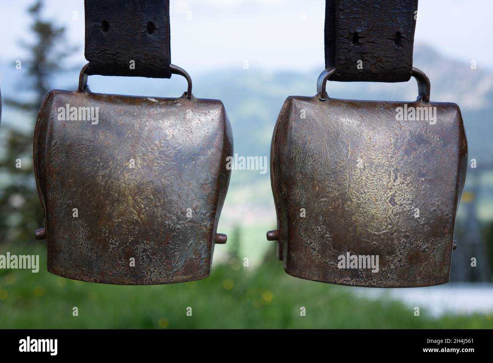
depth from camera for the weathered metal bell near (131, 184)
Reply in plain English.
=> Somewhere near 62.2 cm.
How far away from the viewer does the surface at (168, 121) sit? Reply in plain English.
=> It's 63.7 cm away.
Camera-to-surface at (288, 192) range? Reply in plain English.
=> 63.4 cm or so.
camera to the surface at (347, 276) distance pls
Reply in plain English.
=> I'd estimate 63.4 cm.
